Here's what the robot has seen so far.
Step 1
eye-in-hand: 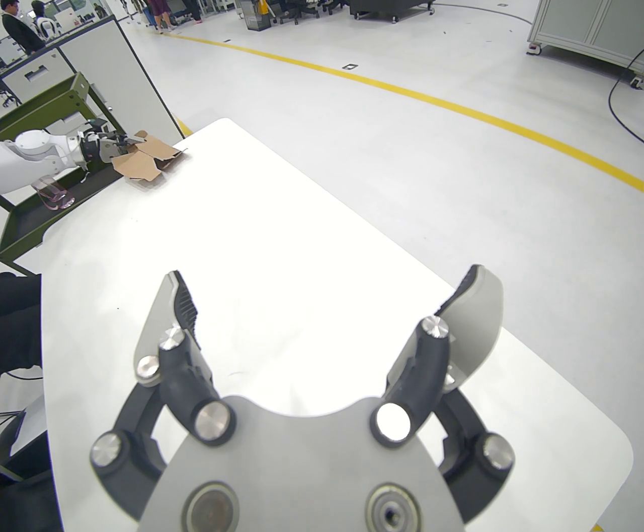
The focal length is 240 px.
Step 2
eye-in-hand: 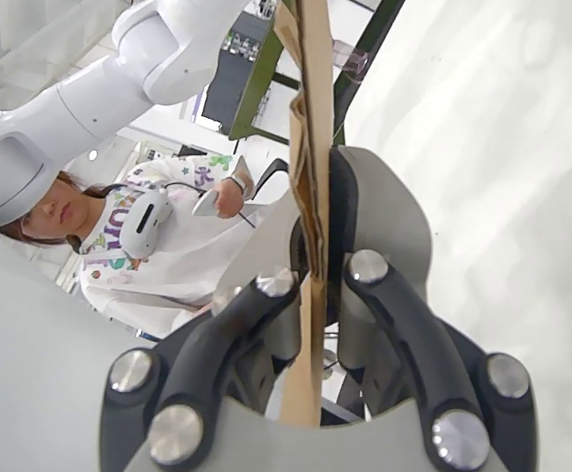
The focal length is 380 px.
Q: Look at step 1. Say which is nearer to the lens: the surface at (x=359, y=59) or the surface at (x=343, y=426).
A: surface at (x=343, y=426)
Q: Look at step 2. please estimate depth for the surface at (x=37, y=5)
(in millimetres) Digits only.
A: 4677
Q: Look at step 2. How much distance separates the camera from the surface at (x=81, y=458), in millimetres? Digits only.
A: 418
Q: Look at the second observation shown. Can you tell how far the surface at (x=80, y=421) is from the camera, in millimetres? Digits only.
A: 421
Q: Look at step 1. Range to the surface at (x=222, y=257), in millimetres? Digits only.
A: 420
